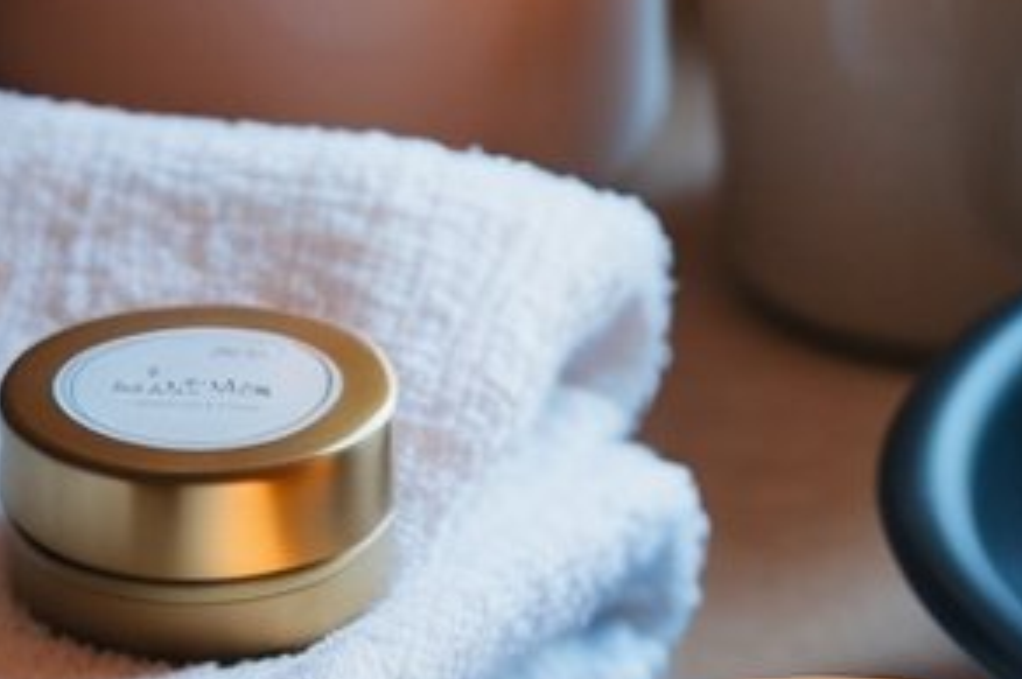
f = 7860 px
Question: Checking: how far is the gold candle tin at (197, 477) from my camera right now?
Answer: Approximately 0.931 meters

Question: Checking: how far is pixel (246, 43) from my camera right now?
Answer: Approximately 1.118 meters

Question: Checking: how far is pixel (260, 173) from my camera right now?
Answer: Approximately 1.019 meters

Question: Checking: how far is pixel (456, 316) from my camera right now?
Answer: Approximately 0.995 meters

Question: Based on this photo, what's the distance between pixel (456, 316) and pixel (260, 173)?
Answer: Approximately 0.040 meters

